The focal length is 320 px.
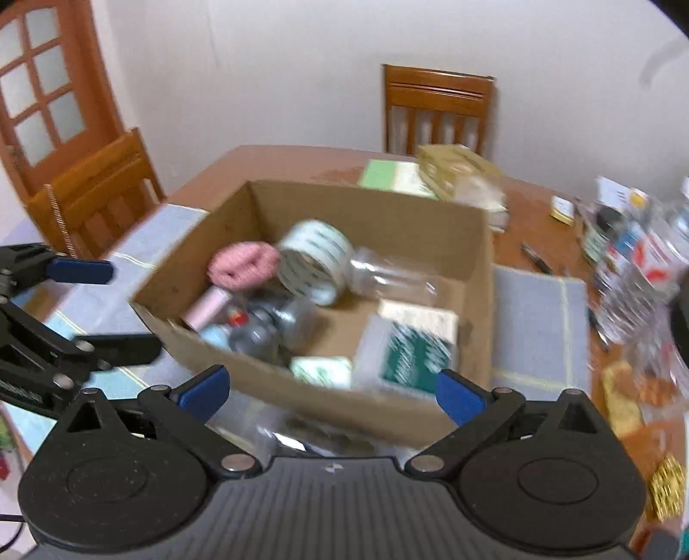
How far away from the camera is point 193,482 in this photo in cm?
4.7

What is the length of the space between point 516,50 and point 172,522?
47.13 inches

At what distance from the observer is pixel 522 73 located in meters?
0.715

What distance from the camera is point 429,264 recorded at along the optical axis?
0.358 meters

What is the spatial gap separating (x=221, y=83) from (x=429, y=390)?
1.514 m

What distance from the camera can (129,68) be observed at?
1.208 meters

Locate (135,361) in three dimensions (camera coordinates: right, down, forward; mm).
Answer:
(-99, 33, 136)

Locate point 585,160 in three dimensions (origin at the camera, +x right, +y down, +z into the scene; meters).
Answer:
(0.897, -0.484, 0.804)

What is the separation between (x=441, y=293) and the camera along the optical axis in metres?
0.352

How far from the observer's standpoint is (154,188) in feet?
2.522

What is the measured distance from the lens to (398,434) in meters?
0.207

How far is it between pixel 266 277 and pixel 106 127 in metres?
2.049

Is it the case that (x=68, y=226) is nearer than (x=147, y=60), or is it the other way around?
(x=68, y=226)

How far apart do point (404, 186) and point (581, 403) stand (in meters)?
0.465

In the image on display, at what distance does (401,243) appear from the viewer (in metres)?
0.352

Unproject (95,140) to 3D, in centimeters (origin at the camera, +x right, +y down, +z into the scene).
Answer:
(-147.7, -96.1, 140.4)

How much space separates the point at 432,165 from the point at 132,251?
50.7cm

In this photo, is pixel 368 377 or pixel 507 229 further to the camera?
pixel 507 229

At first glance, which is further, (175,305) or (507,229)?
(507,229)

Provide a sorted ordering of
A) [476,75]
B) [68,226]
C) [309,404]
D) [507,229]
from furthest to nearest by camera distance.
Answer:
1. [476,75]
2. [68,226]
3. [507,229]
4. [309,404]

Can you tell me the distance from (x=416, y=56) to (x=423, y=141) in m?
0.324

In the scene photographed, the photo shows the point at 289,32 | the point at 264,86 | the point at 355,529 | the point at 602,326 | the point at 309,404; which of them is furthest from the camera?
the point at 264,86

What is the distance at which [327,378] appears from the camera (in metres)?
0.275
